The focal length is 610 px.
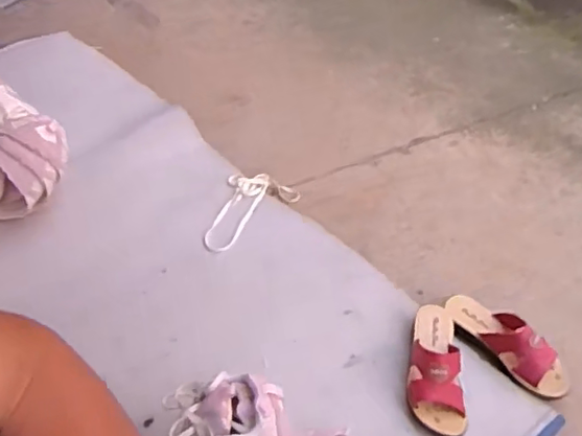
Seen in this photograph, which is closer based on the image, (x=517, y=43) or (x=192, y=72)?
(x=192, y=72)

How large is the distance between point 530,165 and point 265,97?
25.58 inches

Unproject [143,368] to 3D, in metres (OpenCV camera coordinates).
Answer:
(-0.250, 0.254, 1.004)

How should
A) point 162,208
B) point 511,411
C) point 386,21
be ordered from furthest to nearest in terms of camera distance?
point 386,21, point 162,208, point 511,411

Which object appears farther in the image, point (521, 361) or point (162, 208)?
point (162, 208)

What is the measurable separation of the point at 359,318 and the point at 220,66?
0.885 meters

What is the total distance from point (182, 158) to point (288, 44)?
0.600m

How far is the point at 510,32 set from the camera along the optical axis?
187.6cm

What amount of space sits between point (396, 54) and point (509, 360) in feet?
3.216

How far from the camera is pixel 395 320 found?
3.480 ft

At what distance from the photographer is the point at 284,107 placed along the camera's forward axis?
1.541 metres

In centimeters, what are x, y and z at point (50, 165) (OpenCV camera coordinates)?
(-45.7, -9.8, 114.2)

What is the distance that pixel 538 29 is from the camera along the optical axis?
189.0 centimetres

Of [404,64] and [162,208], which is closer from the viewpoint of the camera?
[162,208]

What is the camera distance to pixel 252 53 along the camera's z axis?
170.0 cm

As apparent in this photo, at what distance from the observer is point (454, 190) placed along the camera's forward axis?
1349 millimetres

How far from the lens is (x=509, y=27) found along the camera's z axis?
6.209 feet

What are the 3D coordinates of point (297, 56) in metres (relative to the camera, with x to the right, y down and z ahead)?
(0.014, -0.437, 1.701)

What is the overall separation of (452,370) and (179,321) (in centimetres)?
46.9

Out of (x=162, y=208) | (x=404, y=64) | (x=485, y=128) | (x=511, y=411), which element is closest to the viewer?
(x=511, y=411)

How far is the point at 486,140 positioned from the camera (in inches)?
58.67

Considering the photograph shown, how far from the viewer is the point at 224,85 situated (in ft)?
5.207

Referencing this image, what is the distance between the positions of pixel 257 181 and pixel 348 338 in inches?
16.82
